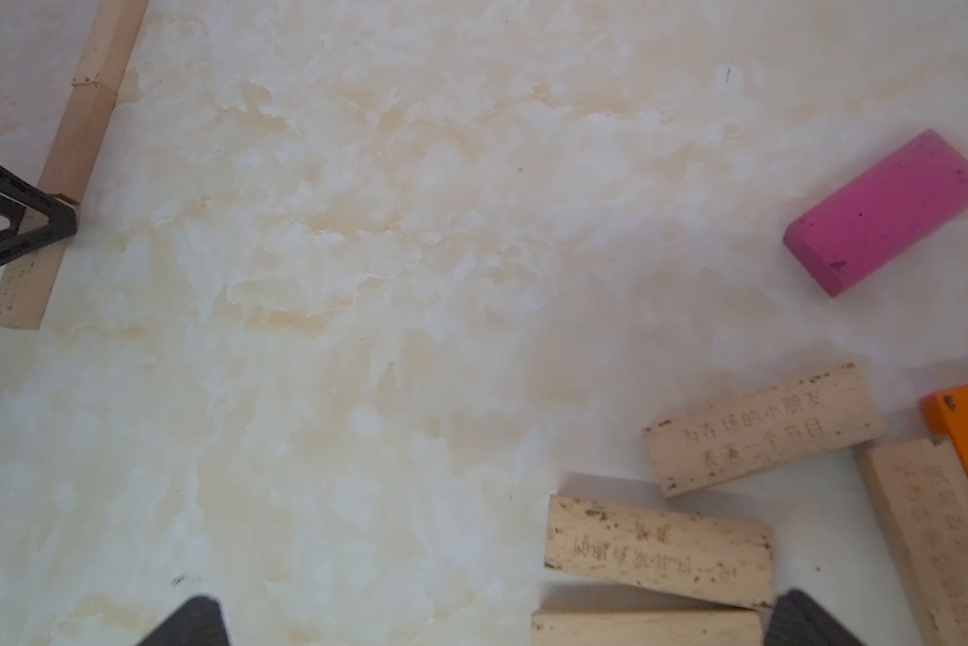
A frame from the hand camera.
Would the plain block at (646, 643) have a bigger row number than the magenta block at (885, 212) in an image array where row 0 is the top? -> yes
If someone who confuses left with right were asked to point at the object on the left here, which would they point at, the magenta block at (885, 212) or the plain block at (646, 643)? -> the magenta block
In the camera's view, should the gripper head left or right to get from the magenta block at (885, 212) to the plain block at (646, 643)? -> left
